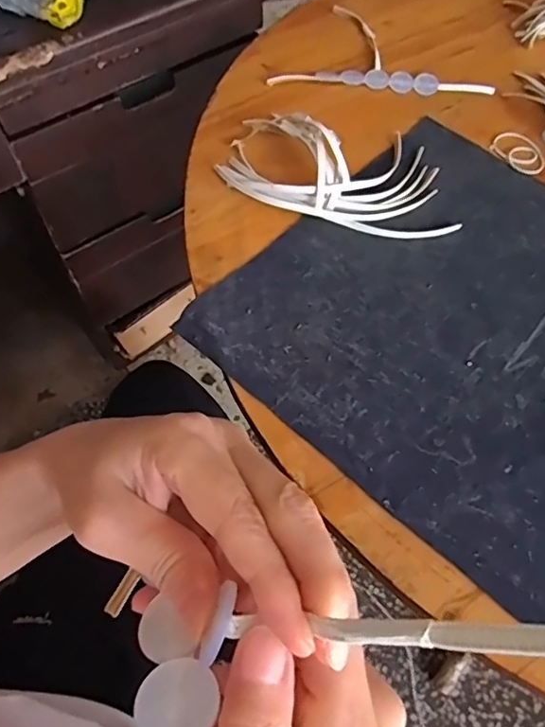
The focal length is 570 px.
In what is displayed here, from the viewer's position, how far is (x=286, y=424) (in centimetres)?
40.4

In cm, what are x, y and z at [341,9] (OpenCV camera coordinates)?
(8.0, -41.2, 66.5)

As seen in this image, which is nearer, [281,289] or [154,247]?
[281,289]

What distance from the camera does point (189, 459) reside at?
0.601 feet

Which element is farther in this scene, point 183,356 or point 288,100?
point 183,356

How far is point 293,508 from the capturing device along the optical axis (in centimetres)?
17.4

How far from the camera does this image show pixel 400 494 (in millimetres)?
371

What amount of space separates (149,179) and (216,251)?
381mm

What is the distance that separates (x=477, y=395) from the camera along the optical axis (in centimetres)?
41.0

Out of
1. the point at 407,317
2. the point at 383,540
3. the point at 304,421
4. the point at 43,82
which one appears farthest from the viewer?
the point at 43,82

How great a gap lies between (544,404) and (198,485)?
0.31 m

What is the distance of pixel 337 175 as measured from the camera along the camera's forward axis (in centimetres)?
48.8

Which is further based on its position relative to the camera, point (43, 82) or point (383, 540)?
point (43, 82)

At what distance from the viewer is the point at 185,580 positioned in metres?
0.18

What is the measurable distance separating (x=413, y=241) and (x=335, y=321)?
11.0 cm

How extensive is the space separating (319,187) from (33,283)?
3.294ft

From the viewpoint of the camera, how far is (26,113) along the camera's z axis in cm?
64.6

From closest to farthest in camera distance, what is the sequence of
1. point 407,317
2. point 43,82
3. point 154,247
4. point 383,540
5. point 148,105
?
1. point 383,540
2. point 407,317
3. point 43,82
4. point 148,105
5. point 154,247

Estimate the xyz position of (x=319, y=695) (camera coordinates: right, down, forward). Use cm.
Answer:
(1.4, 9.6, 16.3)

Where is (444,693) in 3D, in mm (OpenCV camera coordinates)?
(277, 531, 896)

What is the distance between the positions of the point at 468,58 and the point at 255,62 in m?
0.23

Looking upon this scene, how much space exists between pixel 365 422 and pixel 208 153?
30.8cm

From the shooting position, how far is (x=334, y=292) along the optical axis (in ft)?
1.52
